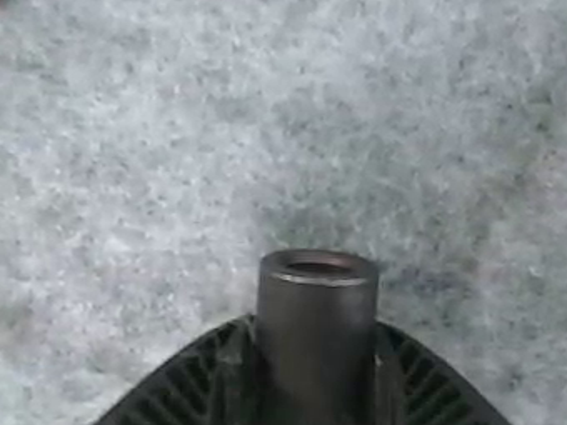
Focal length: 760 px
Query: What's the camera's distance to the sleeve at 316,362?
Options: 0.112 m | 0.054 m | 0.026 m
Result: 0.112 m
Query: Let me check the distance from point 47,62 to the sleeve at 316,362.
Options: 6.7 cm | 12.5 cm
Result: 6.7 cm
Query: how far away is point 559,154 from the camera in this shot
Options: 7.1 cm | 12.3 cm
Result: 12.3 cm
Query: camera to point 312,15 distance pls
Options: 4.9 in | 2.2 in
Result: 4.9 in
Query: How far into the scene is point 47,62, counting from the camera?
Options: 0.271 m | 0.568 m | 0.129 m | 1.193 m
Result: 0.129 m
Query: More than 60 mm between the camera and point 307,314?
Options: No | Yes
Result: Yes
